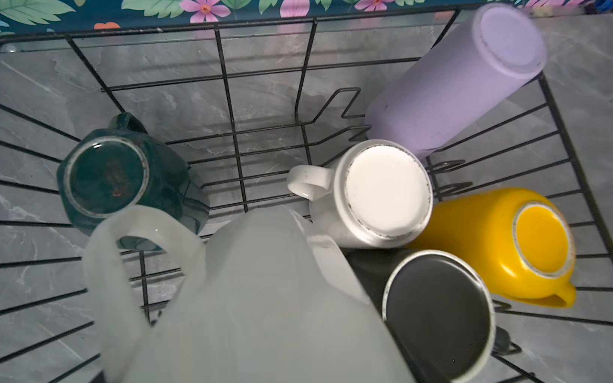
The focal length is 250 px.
- Say how far the white mug at (x=388, y=193) is from pixel (x=436, y=357).
- 13.0 cm
- Distance from camera to the white mug at (x=388, y=193) minus distance to pixel (x=94, y=214): what is it?
- 7.7 cm
- How far away from the viewer does pixel (x=188, y=90) sit?
- 29.3 cm
- So which is further, pixel (x=413, y=263) or the dark green mug at (x=115, y=175)?
- pixel (x=413, y=263)
- Can you estimate how far pixel (x=188, y=90) is from the dark green mug at (x=115, y=175)?
- 19.6 cm
- distance from camera to pixel (x=436, y=357)?
- 8.2 cm
- Range to pixel (x=84, y=367)?
- 21.3 cm
- which one closer to camera, pixel (x=417, y=355) or pixel (x=224, y=220)?
- pixel (x=417, y=355)
